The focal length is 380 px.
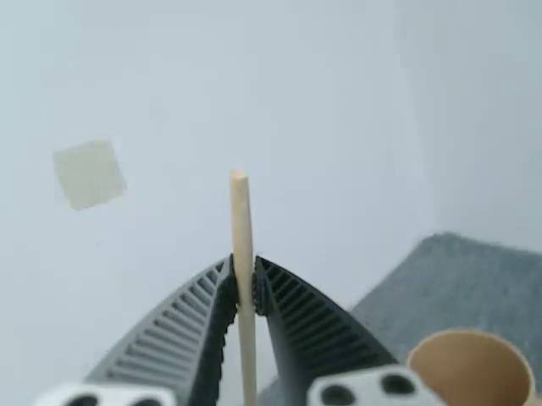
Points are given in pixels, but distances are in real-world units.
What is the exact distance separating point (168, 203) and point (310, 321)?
34.5 cm

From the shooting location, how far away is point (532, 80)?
1.676 feet

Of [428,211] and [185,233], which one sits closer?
[185,233]

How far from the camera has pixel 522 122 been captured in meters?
0.545

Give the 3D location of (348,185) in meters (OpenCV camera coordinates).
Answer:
(0.122, -0.028, 0.592)

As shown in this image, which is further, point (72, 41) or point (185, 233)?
point (185, 233)

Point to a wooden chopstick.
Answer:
(240,211)

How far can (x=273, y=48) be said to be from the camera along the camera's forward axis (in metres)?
0.477

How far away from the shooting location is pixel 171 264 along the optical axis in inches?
16.93

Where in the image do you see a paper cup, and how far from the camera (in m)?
(462,362), 0.276 m

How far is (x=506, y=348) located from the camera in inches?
9.79

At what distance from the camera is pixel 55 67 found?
1.118ft

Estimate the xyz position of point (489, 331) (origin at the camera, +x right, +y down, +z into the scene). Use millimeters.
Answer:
(297, 172, 519)

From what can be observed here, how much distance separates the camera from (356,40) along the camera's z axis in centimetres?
56.3

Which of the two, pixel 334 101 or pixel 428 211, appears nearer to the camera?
pixel 334 101

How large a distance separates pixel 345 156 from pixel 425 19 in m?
0.237

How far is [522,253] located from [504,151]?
179mm

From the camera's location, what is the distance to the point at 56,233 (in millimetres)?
357

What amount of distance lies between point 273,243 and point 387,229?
0.820ft
